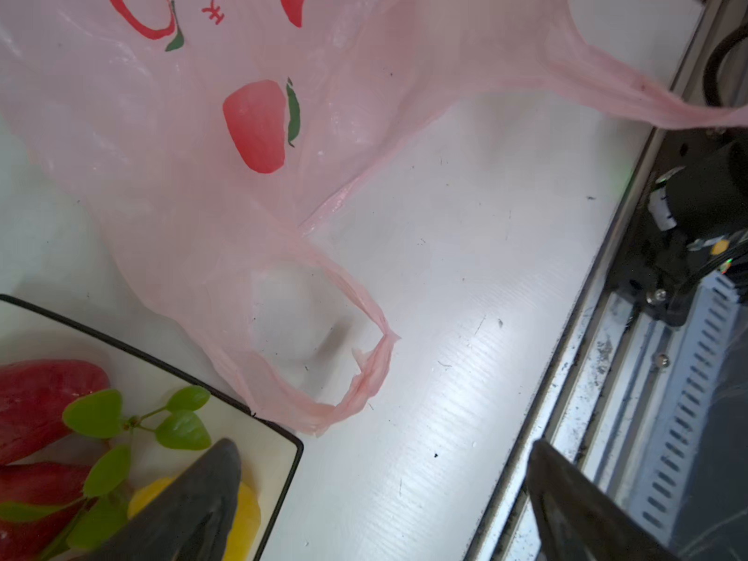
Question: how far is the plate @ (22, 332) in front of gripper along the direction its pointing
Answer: 0.105 m

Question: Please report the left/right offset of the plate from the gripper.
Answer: left by 0.228 m

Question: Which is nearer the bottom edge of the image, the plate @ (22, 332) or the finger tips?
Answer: the finger tips

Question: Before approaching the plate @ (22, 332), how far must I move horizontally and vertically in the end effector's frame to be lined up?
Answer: left by 0.228 m, then down by 0.028 m

